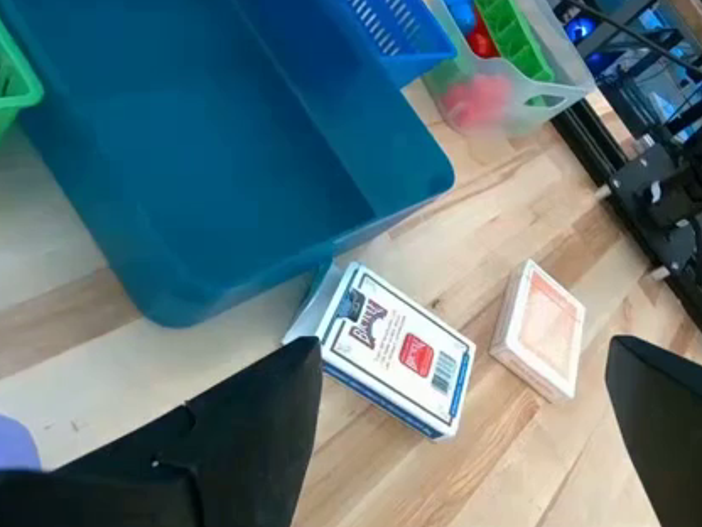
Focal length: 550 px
[request] For the log: distance between the blue card box seen at (394,355) and the red-backed card deck seen at (544,330)?
[reply] 142 mm
[request] please estimate depth for the blue card box seen at (394,355)
[reply] 301 mm
[request] What's the depth of the red-backed card deck seen at (544,330) in this frame?
[reply] 382 mm
[request] What is the distance between pixel (390,338) and pixel (164,345), measured point to point?
[reply] 115 mm
[request] what is distance of pixel (164,345) to the camera
[reply] 263 mm
[request] Now determine: pixel (390,338) or pixel (243,117), which is farther from the camera?
[reply] Pixel (243,117)
[request] Depth-wise, which is further back, pixel (586,115) or pixel (338,48)?
[reply] Pixel (586,115)
